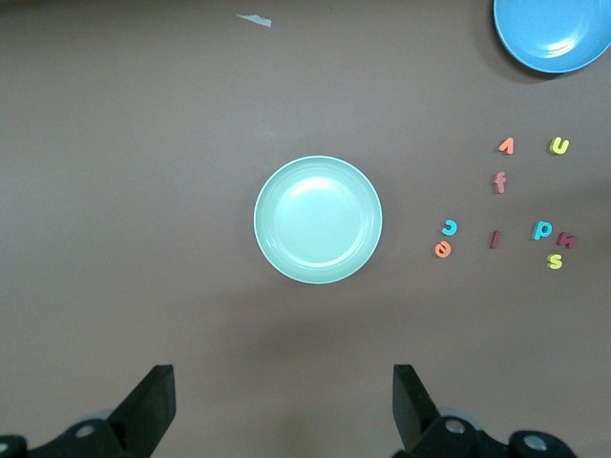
From where this photo was taken, how far away is the surface at <61, 351>, in millimetres?

607

the depth at the surface at <78, 178>, in millimetres?

578

The surface at <484, 195> is how far from the camera, in millimetres?

595

distance from camera to the surface at <419, 284>, in millimetres?

608

